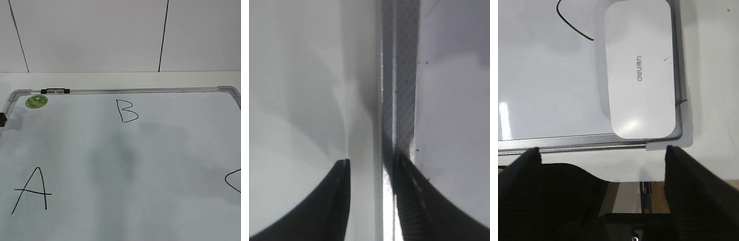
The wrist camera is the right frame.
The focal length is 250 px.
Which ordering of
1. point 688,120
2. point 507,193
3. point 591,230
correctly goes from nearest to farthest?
point 507,193 → point 688,120 → point 591,230

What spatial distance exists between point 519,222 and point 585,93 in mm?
195

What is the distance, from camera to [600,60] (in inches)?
10.49

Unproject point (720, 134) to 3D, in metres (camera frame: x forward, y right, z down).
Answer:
(0.271, 0.108, 0.015)

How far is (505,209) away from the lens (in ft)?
0.258

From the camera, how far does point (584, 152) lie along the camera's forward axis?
29.3 cm

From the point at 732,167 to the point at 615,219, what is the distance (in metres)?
0.146

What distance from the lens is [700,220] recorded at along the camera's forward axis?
0.284ft

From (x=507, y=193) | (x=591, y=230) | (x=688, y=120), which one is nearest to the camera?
(x=507, y=193)

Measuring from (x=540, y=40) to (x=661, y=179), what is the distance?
0.208m

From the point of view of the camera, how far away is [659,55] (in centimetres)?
22.5

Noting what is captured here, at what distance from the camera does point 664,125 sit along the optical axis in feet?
0.780

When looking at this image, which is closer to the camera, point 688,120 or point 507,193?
point 507,193

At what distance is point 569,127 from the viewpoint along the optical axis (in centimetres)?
28.0

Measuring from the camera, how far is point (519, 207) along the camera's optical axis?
0.296 feet

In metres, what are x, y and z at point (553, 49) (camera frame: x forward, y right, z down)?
(0.271, -0.073, -0.081)

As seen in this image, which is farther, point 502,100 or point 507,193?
point 502,100

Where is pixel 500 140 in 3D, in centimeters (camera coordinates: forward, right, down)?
(29.3, -14.2, 2.4)

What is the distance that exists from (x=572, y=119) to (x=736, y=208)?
225mm

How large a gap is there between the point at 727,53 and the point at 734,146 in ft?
0.318

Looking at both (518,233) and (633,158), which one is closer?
(518,233)

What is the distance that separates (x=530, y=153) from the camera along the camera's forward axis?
0.350 ft

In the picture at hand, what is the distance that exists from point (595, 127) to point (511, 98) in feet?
0.350
